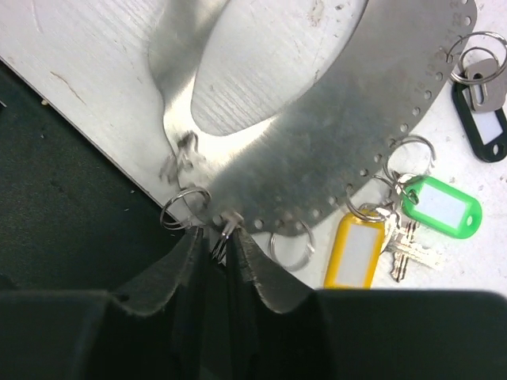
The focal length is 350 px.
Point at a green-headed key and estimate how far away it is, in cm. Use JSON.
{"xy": [442, 206], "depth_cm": 16.7}
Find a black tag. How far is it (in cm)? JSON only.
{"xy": [482, 119], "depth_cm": 16.7}
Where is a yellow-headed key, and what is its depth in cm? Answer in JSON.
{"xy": [353, 252], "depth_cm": 16.2}
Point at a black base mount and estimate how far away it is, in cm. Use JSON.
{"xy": [9, 206], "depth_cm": 13.7}
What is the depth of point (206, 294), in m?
0.15
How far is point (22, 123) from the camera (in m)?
0.14
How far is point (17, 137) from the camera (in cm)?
13.5
